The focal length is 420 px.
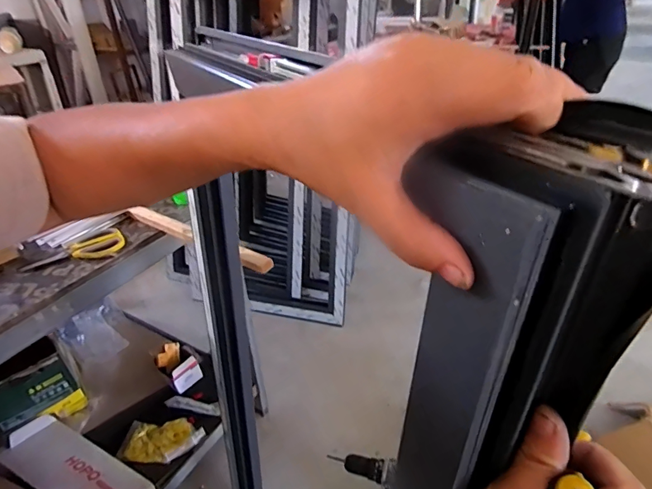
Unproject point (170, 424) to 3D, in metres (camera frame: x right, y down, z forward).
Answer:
(-0.456, 0.529, 1.251)

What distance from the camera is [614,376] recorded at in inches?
65.19

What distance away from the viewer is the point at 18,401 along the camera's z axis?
1.196m

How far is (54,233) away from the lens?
0.840m

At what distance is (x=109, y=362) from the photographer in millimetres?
1515

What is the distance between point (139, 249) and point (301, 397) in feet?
2.982

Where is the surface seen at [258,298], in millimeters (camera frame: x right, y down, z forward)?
(-303, 244, 1903)

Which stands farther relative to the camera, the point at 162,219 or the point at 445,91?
the point at 162,219

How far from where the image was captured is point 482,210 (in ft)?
0.560

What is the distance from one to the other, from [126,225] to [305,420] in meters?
0.879

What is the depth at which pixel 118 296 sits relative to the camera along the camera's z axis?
1.985 metres

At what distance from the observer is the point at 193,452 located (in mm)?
1170

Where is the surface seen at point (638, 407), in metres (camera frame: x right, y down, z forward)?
(1.015, 0.529, 1.358)

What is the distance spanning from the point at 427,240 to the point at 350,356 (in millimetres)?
1480

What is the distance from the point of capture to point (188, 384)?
53.94 inches

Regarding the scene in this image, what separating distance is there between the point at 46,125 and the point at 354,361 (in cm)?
140.3

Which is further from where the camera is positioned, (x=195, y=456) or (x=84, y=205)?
(x=195, y=456)

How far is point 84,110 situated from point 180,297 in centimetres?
189.2

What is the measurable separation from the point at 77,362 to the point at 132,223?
847mm

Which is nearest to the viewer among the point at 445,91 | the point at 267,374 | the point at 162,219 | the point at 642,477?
the point at 445,91

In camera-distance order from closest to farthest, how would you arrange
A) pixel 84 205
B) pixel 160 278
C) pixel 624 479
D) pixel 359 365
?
pixel 624 479
pixel 84 205
pixel 359 365
pixel 160 278

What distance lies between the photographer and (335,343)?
169.7 cm

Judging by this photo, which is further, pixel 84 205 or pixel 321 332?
pixel 321 332
